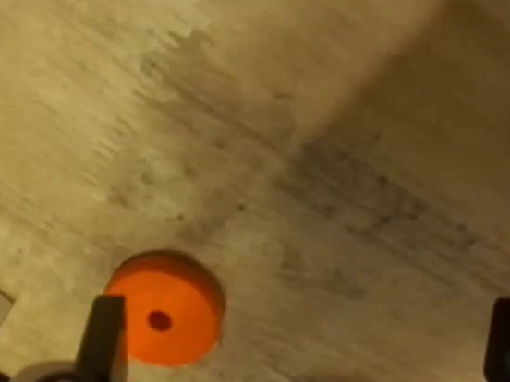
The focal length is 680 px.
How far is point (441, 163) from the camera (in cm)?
17.8
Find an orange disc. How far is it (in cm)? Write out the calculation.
Position in the image: (168, 289)
Endpoints: (149, 254), (190, 362)
Span in the image = √((190 − 149)² + (362 − 254)²) = 116 px
True span ≈ 3.7 cm
Depth = focal length × true span / span in the image = 680 × 3.7 / 116 = 21.7 cm
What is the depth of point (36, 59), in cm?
18.7
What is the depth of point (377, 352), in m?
0.208
